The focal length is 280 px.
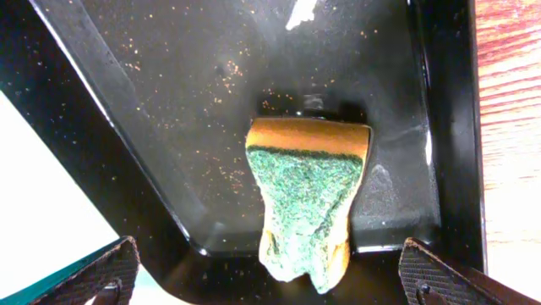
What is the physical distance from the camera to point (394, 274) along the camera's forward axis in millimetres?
158

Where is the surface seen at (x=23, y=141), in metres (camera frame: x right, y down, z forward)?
(-0.190, -0.007, 0.211)

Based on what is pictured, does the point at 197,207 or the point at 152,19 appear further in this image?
the point at 197,207

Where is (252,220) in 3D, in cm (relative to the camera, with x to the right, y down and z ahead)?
(-1.1, 4.8, 18.9)

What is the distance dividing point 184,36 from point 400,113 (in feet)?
0.359

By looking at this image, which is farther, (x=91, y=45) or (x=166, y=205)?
(x=166, y=205)

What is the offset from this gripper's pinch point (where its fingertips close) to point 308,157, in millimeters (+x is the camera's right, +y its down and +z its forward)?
(18, -32, 25)

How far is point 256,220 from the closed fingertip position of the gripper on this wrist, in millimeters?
94

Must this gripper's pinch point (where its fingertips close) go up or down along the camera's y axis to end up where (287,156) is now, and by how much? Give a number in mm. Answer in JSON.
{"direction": "up", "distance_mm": 33}

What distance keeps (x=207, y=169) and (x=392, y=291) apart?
0.422 feet

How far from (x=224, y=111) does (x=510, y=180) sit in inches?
5.74

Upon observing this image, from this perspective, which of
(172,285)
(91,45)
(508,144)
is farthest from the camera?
(172,285)

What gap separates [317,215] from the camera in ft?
0.438

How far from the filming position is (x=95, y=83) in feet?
0.530

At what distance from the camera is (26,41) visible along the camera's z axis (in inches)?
5.52

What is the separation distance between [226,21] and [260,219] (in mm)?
122

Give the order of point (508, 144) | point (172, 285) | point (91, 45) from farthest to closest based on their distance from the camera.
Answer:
1. point (172, 285)
2. point (91, 45)
3. point (508, 144)

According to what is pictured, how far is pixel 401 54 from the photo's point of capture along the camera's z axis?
0.114 m

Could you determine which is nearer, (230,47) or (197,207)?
(230,47)

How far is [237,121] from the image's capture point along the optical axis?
5.97 inches

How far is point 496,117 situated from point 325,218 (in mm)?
87

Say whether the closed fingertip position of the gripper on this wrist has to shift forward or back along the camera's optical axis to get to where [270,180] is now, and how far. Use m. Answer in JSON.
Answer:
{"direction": "forward", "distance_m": 0.036}

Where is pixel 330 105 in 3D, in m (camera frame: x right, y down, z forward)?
(0.031, -0.022, 0.133)

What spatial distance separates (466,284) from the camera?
0.064m

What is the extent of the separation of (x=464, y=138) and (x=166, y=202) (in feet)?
0.596

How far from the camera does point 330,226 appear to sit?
13.5 cm

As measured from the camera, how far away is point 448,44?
9.1cm
